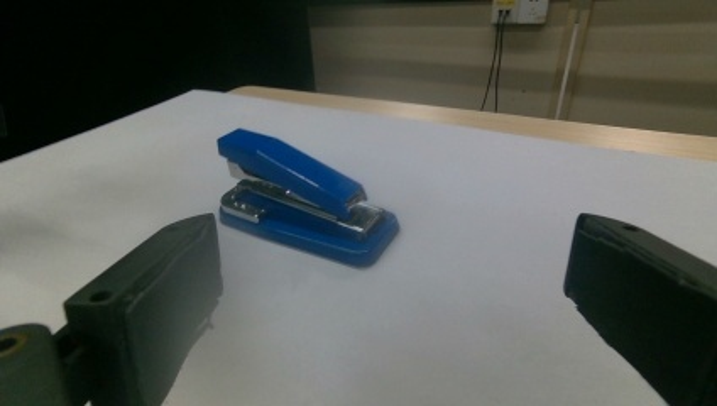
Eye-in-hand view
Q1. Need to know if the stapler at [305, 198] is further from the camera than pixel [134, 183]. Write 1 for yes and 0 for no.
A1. 0

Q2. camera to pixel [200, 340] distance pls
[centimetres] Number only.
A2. 19.0

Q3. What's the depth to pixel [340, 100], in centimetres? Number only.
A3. 54.5

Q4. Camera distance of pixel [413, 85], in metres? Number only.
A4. 1.496

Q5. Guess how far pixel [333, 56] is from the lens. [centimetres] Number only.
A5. 160.0

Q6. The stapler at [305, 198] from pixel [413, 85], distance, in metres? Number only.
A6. 1.372

